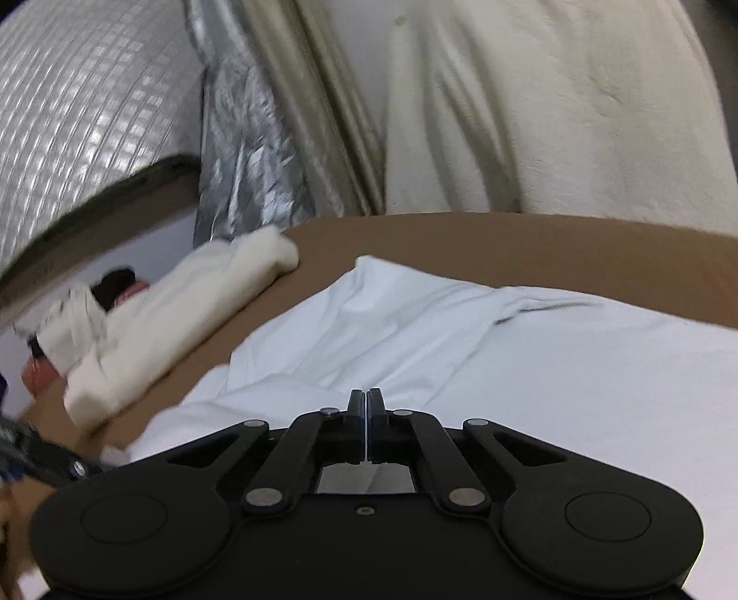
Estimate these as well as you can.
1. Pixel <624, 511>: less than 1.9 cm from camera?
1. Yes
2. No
2. No
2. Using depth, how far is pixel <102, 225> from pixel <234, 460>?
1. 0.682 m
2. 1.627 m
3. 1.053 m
3. 1.053 m
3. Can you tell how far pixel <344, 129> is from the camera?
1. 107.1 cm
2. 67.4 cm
1. 107.1 cm
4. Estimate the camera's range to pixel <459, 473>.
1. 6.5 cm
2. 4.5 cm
1. 6.5 cm
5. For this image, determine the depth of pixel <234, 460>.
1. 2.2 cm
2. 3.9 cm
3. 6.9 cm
3. 6.9 cm
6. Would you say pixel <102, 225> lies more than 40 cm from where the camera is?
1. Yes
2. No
1. Yes
